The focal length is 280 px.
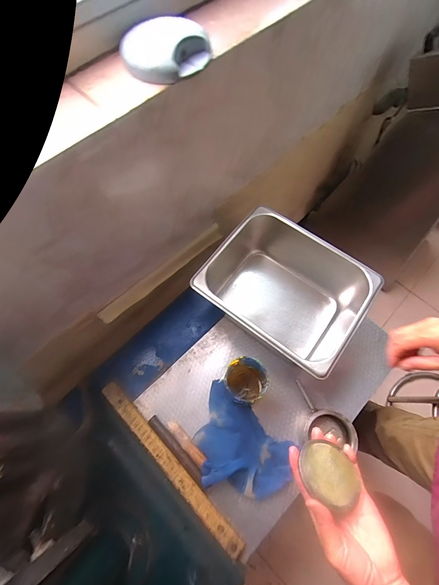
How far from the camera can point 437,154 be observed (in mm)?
894

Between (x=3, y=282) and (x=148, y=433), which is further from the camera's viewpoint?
(x=148, y=433)

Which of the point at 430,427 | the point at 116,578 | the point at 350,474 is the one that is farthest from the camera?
the point at 430,427

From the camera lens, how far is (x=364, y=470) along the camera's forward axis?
82.9 cm

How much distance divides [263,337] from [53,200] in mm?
403

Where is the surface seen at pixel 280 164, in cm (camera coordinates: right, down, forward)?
(17.9, -37.5, 82.3)

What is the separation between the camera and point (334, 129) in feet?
2.84

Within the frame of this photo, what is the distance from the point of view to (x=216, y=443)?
0.58 meters

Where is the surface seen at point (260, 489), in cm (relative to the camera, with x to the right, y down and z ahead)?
(7.9, 38.3, 54.5)

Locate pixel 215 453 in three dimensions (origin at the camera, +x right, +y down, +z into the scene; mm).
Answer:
(-8, 326, 568)

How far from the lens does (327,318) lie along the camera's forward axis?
693mm

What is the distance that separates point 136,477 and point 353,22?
118.1cm

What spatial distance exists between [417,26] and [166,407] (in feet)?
4.31

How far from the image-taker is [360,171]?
1.08 meters

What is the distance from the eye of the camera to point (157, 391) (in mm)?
644

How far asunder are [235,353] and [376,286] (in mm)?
338

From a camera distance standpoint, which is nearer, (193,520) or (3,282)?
(3,282)

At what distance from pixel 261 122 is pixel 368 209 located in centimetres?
82.9

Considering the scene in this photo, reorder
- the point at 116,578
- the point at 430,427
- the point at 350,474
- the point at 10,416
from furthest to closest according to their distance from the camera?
the point at 430,427, the point at 116,578, the point at 350,474, the point at 10,416

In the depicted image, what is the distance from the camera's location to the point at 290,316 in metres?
0.70

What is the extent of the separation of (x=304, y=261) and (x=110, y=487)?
24.44 inches

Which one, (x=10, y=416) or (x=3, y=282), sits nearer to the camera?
(x=10, y=416)

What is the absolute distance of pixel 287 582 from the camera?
925 millimetres
